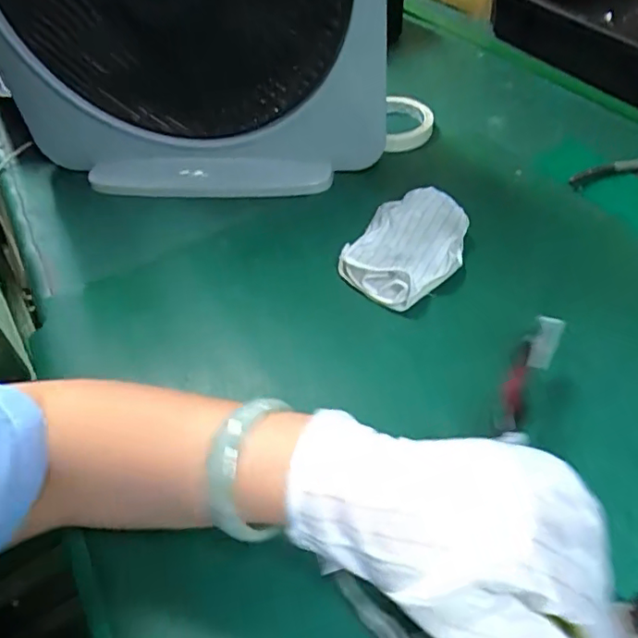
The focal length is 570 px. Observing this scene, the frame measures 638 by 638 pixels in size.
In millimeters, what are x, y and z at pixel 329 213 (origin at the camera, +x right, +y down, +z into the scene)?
(11, -102, 542)

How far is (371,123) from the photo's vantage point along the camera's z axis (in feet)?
1.800

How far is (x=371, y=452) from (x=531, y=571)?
84 mm

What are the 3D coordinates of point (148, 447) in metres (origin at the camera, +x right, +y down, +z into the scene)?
(-0.090, 0.067, 0.307)

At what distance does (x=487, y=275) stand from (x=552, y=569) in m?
0.305

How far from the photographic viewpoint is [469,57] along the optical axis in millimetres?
752

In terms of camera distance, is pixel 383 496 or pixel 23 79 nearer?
pixel 383 496

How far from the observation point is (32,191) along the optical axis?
0.611 meters

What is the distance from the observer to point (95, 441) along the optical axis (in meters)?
0.309

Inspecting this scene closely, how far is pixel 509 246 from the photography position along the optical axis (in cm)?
51.0

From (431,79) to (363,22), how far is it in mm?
268

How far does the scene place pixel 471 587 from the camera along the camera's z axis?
0.725ft

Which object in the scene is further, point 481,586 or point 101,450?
point 101,450

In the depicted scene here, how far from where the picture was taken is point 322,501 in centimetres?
24.8

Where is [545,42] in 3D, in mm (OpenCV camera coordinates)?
(308, -377, 742)

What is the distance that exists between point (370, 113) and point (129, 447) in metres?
0.382

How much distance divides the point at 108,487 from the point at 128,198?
360 millimetres

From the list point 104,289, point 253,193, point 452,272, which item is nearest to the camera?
point 452,272

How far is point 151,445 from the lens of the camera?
307mm

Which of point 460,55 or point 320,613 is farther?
point 460,55

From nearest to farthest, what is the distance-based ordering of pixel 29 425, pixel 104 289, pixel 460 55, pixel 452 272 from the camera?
pixel 29 425 < pixel 452 272 < pixel 104 289 < pixel 460 55

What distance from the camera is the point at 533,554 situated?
22.0 cm

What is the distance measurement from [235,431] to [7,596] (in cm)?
47.1
